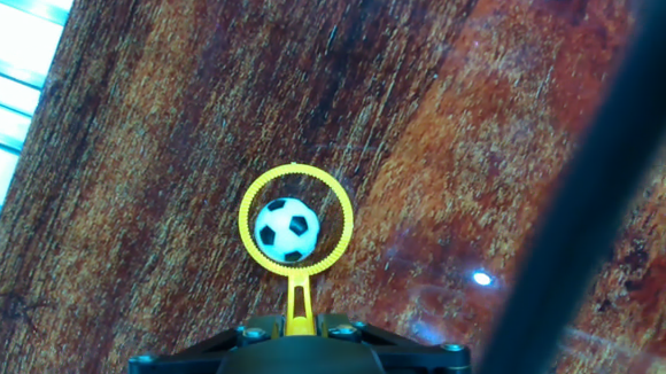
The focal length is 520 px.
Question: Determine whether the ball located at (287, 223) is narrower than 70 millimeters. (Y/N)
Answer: Y

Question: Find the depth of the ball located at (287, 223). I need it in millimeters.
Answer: 267

